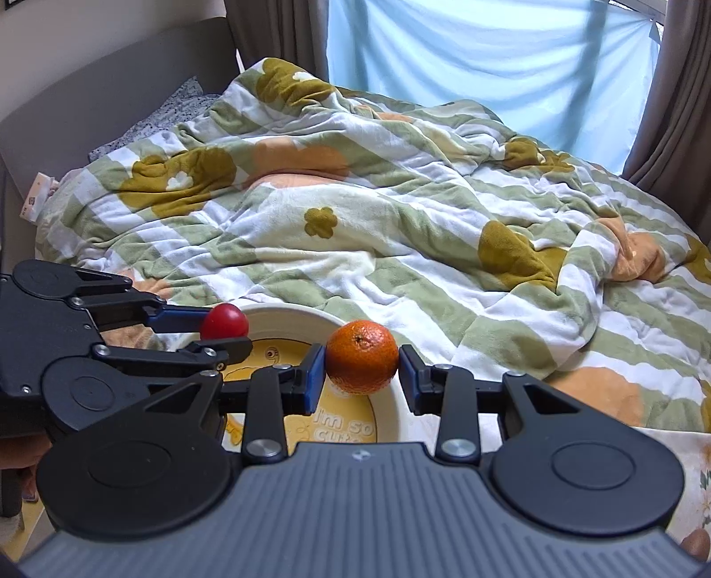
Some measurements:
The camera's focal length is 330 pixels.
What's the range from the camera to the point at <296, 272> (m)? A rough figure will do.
0.56 m.
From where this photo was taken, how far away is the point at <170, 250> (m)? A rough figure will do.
It's roughly 0.61 m from the lens.
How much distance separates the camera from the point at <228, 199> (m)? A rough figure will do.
Estimated at 0.72 m.
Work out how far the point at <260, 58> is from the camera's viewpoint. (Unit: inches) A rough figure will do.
Its depth is about 44 in.
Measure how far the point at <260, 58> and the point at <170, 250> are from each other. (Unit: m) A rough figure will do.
roughly 1.00 m
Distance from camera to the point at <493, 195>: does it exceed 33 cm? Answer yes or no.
Yes.
